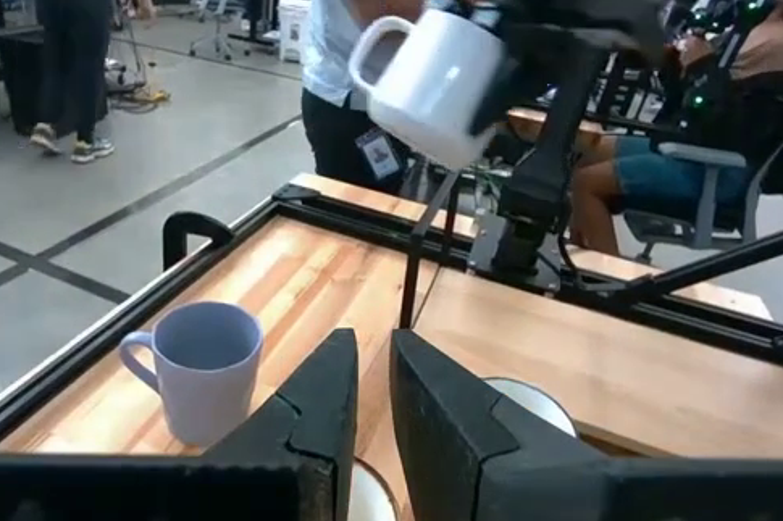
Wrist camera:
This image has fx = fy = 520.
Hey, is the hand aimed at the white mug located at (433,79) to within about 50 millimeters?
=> Nope
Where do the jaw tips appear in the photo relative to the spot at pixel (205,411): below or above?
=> Above
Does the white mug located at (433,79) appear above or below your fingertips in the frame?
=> Above
